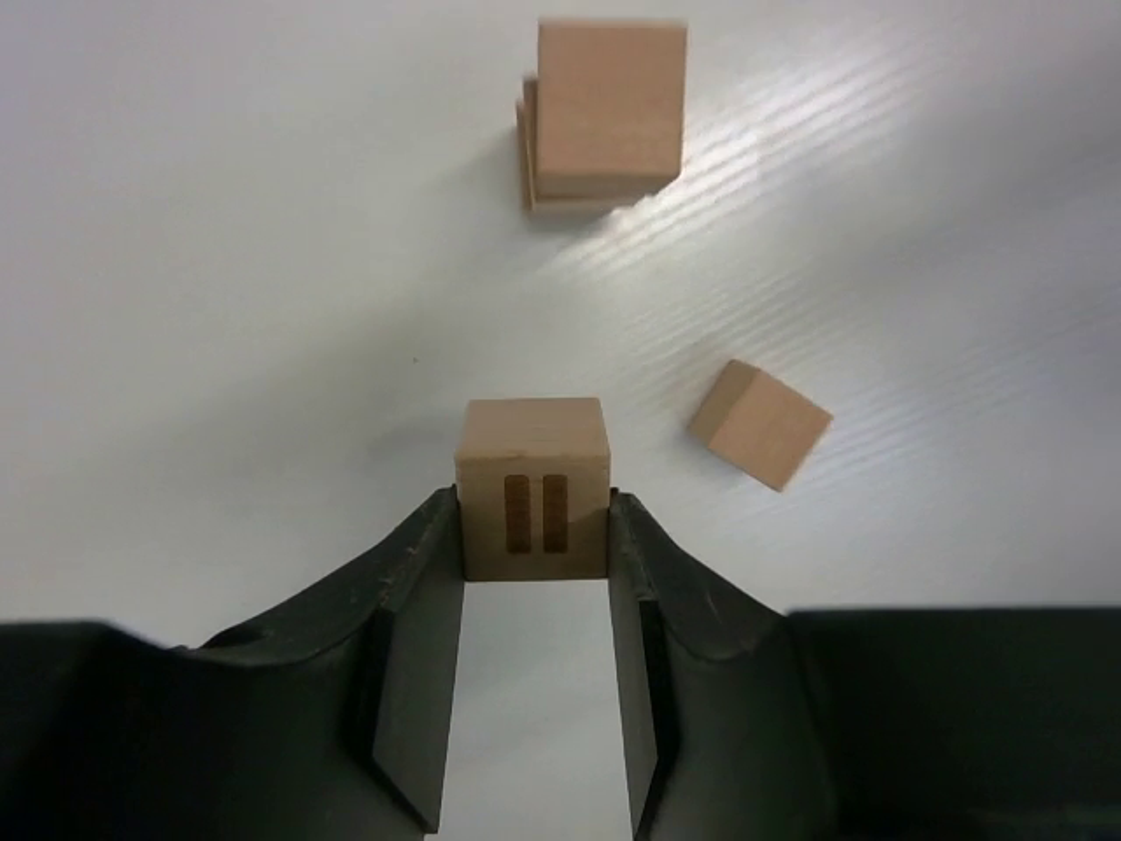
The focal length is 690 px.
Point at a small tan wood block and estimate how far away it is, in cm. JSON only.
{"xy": [531, 456], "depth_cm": 13.1}
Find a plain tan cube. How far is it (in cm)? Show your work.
Pixel: (608, 74)
Opposite edges: (536, 108), (682, 112)
Span in the image = sqrt((682 - 536)^2 + (112 - 108)^2) = 146 px
Real span ≈ 2.9 cm
Depth = focal length * real span / span in the image = 690 * 2.9 / 146 = 13.7 cm
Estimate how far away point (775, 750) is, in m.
0.042
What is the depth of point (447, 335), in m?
0.229
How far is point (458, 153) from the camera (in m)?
0.217
